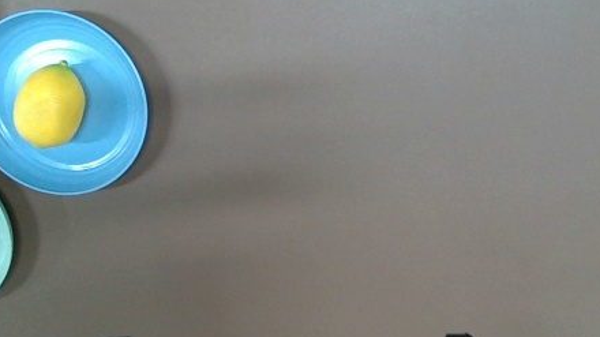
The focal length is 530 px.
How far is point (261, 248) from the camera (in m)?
0.62
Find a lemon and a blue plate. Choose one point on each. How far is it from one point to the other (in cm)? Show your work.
Lemon: at (52, 101), depth ≈ 51.7 cm
Blue plate: at (30, 40), depth ≈ 56.4 cm
Difference across the image ≈ 8.6 cm
Depth difference = 56.4 - 51.7 = 4.7 cm
Total distance = √(difference across the image² + depth difference²) = √(8.6² + 4.7²) = 9.8 cm
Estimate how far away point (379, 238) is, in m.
0.61
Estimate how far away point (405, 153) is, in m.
0.59
